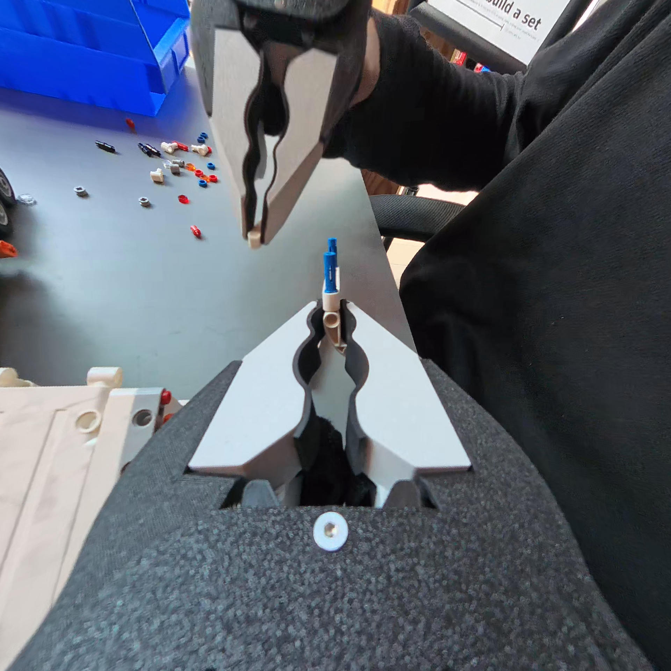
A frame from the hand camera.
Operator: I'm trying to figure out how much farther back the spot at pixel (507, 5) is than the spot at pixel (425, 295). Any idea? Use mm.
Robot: It's 81 mm farther away.
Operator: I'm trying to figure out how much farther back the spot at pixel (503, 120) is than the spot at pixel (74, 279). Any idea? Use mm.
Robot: It's 81 mm farther away.
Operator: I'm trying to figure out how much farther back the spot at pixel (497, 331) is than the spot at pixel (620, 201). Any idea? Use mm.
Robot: It's 71 mm farther away.
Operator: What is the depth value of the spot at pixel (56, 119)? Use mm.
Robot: 279 mm from the camera.
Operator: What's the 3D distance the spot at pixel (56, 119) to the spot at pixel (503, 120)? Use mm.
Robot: About 437 mm, straight-line.
